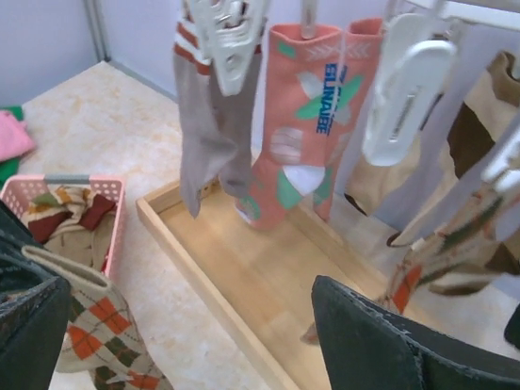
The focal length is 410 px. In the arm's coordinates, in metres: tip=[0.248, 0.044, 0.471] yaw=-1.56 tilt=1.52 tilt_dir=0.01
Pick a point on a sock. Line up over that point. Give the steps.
Sock: pixel (214, 115)
Spot straight below the gripper: below the image
Offset right in the image ≈ 0.017 m
Offset up in the image ≈ 0.290 m
Image right, in the arm's axes = (cos(yaw), sin(yaw)) = (cos(-1.56), sin(-1.56)) = (0.011, -1.000)
Image up, in the arm's axes = (-sin(yaw), cos(yaw)) = (1.000, 0.011)
Move = offset right · image right + offset up · image up = 0.017 · (0.011, -1.000) + 0.290 · (1.000, 0.011) = (0.290, -0.014) m
Target = tip + move = (0.248, 0.044) + (0.290, -0.014) = (0.538, 0.030) m
Distance to move = √(0.290² + (-0.014)²) = 0.290 m
Lined up before moving (within 0.02 m)? 0.290 ≥ 0.02, so no
